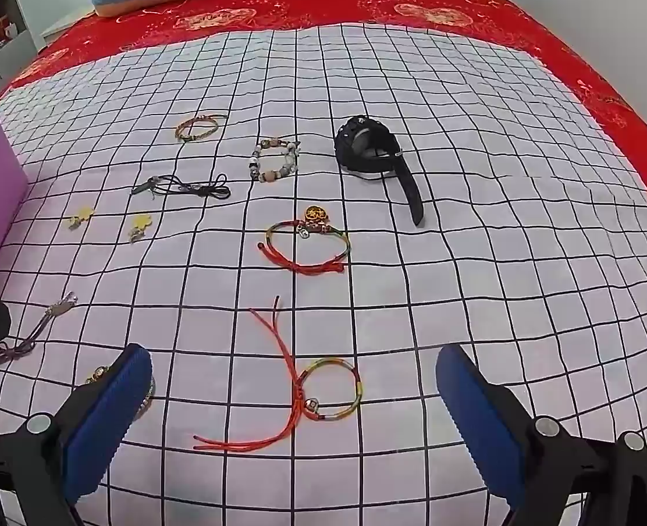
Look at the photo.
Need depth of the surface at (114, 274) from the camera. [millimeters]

Looks like 296 mm.

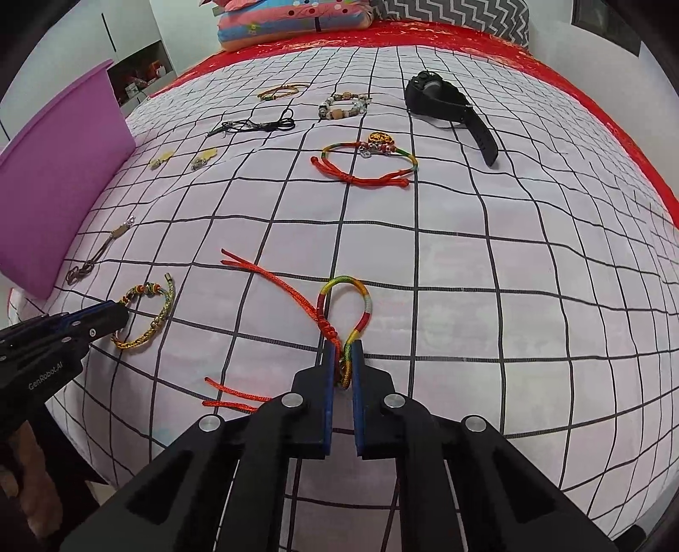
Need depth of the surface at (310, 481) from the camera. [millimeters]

Looks like 96 mm.

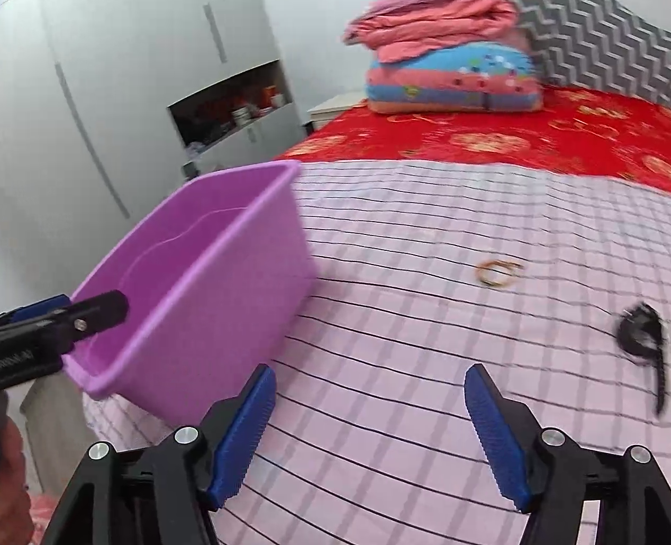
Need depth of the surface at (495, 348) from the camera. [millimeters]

Looks like 333 mm.

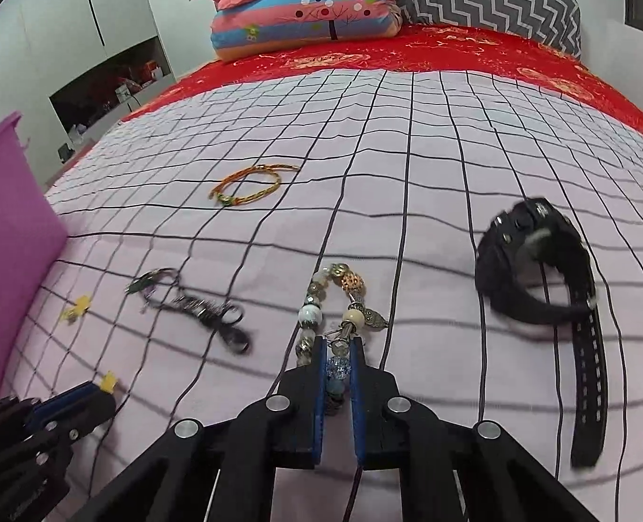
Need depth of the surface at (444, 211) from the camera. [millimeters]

Looks like 182 mm.

